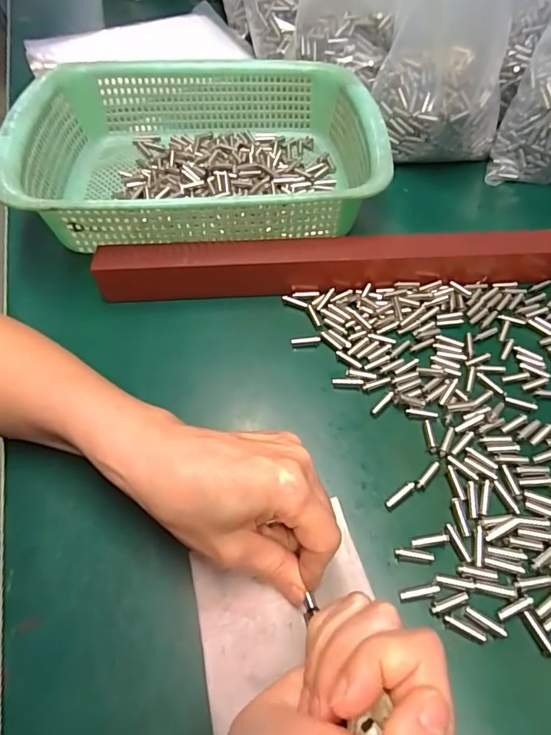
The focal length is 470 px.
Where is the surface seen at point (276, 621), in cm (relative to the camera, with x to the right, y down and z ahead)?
(0.2, 12.6, 26.3)

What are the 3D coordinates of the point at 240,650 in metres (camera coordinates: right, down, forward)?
(-0.015, 0.135, 0.257)

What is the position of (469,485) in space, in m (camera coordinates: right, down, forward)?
(0.118, 0.069, 0.288)

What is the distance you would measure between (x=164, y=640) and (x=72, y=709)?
0.044 metres

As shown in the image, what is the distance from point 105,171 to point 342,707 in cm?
45.2

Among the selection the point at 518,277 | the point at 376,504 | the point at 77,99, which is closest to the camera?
the point at 376,504

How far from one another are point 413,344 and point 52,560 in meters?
0.258

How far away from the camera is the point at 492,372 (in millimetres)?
327

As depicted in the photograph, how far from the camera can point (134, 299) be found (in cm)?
37.8

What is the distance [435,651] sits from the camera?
171mm

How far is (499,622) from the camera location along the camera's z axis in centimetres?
25.3

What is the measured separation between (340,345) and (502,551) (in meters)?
0.163

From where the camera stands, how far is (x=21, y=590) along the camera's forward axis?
280 mm

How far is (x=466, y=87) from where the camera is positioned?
0.393 meters

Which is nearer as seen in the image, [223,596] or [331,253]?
[223,596]

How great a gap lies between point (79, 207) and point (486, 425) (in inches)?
12.18

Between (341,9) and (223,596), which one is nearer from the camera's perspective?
(223,596)

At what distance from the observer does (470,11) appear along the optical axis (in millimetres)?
348

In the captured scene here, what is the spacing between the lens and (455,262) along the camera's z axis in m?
0.367

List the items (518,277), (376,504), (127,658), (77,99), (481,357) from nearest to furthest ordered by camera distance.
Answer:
1. (127,658)
2. (376,504)
3. (481,357)
4. (518,277)
5. (77,99)

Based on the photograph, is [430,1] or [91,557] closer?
[91,557]

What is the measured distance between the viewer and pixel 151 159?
1.499ft

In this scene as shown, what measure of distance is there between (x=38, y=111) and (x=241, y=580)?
15.20 inches
